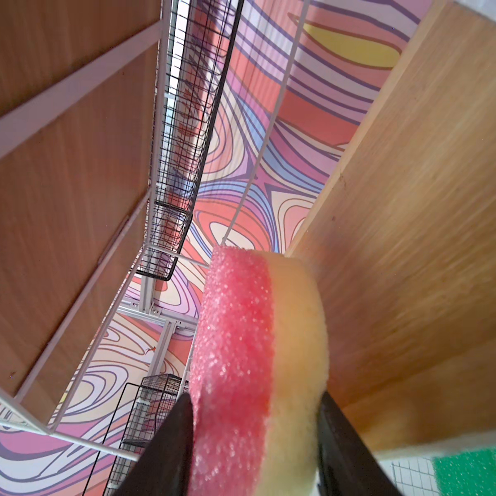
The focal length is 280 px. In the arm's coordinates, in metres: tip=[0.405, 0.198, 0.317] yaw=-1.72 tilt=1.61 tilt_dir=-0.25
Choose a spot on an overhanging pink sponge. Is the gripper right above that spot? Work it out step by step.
Overhanging pink sponge: at (244, 435)
Going straight down, the gripper lands at: (252, 405)
Gap right in the image ≈ 0.010 m (measured in the arm's xy plane; from this camera angle, the point appears left of the landing spot)
Gap up in the image ≈ -0.019 m
Image right, in the arm's axes = (cos(yaw), sin(yaw)) = (cos(-1.72), sin(-1.72)) = (-0.149, -0.989)
Image up, in the arm's axes = (-sin(yaw), cos(yaw)) = (0.989, -0.149)
Move = gap right · image right + gap up · image up = 0.010 · (-0.149, -0.989) + (-0.019) · (0.989, -0.149) = (-0.020, -0.007) m
Target = tip + move = (0.405, 0.198) + (-0.020, -0.007) = (0.385, 0.191) m
Length of the move = √((-0.020)² + (-0.007)²) = 0.021 m
Lined up (within 0.02 m)? 0.021 ≥ 0.02, so no
